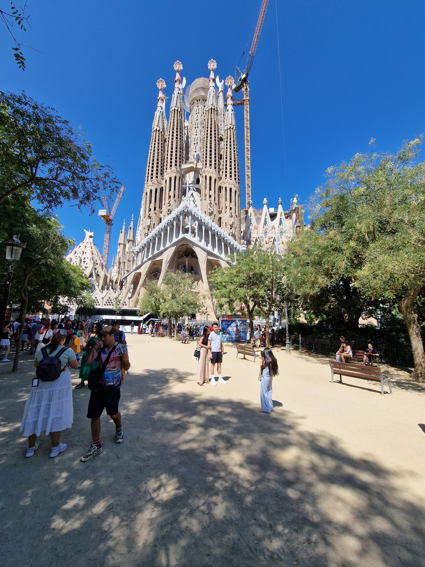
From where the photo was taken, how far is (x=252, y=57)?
70.6 m

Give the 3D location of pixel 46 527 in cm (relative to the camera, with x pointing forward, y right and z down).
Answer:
(205, -138, 201)

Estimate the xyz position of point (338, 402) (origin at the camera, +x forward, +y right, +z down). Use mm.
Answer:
(5473, 2770, 2606)

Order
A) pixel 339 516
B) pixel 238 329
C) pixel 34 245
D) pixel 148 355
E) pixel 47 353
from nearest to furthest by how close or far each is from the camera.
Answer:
pixel 339 516 → pixel 47 353 → pixel 34 245 → pixel 148 355 → pixel 238 329

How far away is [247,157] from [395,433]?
7848cm

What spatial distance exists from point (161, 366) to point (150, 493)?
22.8 ft

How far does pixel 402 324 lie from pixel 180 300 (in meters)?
15.0

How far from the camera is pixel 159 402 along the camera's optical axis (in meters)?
5.10

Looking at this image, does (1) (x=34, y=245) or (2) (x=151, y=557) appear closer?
(2) (x=151, y=557)

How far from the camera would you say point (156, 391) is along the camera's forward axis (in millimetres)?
5906

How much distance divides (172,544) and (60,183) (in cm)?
759

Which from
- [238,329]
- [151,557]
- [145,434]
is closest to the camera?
[151,557]

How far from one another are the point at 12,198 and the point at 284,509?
10.3 m

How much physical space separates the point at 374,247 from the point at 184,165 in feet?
178

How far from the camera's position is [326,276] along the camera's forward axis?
37.3 ft

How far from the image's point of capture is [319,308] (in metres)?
14.8

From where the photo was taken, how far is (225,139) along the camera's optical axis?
5388 centimetres

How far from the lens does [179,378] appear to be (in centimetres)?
742

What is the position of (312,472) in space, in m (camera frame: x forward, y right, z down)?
(2.89, 1.16, 2.20)

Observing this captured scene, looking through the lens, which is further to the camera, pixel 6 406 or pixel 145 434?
pixel 6 406

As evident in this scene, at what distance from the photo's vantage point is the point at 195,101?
64250 mm

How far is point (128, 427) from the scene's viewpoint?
12.7 feet

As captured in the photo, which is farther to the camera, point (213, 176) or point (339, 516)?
point (213, 176)
